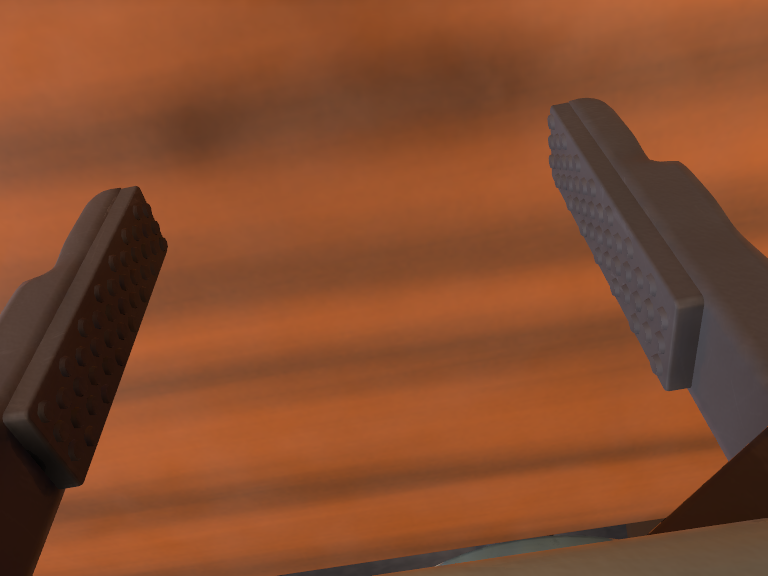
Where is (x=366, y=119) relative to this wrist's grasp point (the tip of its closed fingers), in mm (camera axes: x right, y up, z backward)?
(3, 20, -30)

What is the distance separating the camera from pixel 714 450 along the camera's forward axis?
25.3 cm

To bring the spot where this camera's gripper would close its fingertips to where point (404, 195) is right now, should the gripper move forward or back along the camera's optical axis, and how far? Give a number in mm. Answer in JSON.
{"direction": "forward", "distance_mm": 44}

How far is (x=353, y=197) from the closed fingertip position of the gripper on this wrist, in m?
0.04

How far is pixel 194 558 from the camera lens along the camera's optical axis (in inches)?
11.04

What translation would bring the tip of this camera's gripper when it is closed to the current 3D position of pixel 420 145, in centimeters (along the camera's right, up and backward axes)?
(1.7, 1.5, -3.5)

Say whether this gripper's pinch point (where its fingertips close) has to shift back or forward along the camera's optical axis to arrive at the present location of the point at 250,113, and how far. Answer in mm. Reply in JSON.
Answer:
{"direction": "forward", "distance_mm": 28}

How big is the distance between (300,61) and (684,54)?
9.1 centimetres

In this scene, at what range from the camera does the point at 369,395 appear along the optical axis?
0.22 metres

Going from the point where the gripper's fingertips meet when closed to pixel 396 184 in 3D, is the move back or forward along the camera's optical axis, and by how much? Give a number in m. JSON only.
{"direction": "forward", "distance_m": 0.042}

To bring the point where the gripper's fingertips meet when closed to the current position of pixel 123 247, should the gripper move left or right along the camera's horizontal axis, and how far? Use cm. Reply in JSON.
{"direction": "left", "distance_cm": 4.0}

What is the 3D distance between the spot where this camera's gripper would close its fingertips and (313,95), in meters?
0.04

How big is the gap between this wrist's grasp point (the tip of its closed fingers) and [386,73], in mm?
38

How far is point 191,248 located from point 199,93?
0.149ft

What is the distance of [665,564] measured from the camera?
0.04m

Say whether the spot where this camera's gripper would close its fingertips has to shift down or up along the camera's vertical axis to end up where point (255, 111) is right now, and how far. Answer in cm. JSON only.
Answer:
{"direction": "up", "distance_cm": 2.1}

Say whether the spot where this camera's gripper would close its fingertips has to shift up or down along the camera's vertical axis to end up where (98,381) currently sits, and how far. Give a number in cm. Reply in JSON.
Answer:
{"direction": "down", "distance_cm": 3.6}

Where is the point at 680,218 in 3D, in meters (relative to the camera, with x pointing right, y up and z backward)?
(0.040, 0.009, -0.089)

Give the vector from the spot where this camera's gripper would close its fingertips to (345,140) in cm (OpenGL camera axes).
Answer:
(-0.2, 1.5, -3.3)

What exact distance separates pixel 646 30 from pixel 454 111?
0.156 feet
